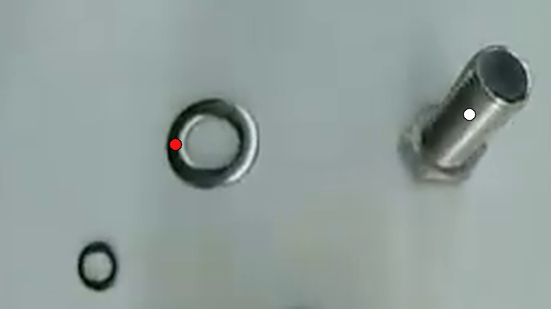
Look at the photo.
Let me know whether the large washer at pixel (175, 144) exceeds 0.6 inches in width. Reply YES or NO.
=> YES
